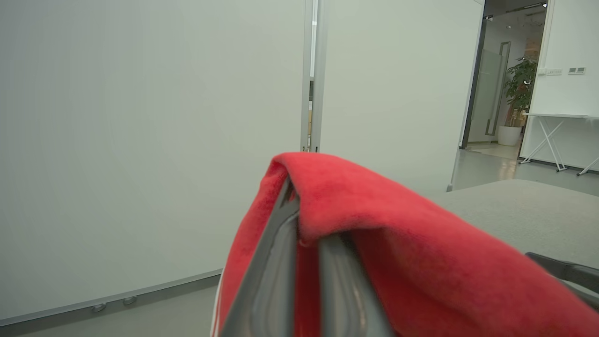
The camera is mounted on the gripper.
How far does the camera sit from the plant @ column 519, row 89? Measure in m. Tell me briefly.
Close to 3.720 m.
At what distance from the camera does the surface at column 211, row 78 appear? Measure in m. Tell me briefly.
The camera is 0.655 m from the surface at column 211, row 78.
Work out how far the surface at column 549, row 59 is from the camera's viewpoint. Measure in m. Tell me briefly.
I'd estimate 2.626 m.
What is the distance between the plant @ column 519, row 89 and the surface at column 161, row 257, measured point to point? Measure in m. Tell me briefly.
Straight line: 5.353 m.
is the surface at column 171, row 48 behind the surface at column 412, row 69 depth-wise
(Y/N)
N
